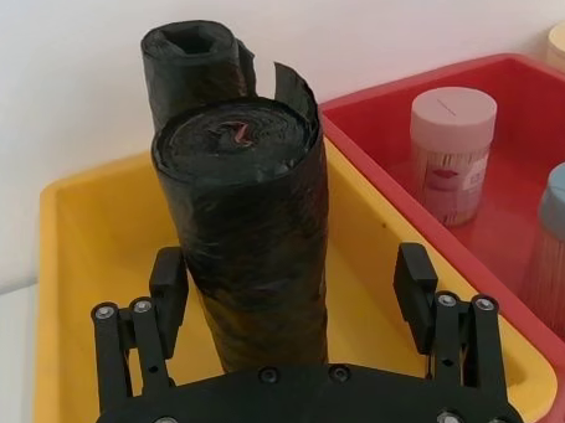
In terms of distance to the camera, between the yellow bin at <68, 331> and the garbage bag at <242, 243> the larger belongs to the yellow bin.
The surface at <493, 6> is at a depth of 373 millimeters.
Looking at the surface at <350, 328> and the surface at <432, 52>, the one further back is the surface at <432, 52>.
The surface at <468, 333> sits 146 millimeters from the camera.
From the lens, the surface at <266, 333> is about 158 millimeters away.
